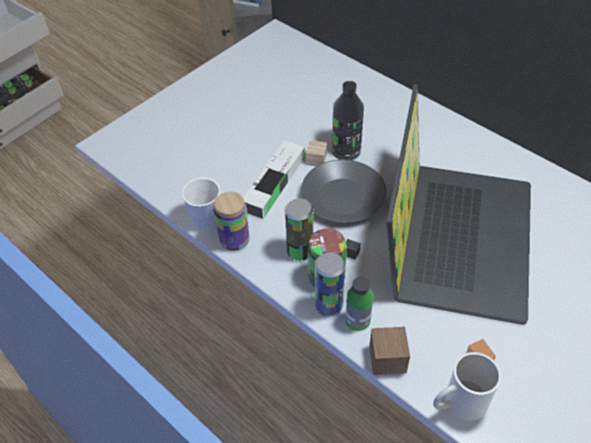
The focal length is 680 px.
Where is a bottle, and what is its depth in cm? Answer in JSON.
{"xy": [359, 305], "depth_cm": 117.7}
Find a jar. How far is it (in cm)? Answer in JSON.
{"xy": [232, 221], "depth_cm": 128.8}
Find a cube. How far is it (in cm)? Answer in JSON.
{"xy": [316, 153], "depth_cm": 148.2}
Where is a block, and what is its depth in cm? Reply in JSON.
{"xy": [353, 248], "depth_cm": 132.6}
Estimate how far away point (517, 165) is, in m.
1.50
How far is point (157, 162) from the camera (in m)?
1.53
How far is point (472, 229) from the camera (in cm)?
137.3
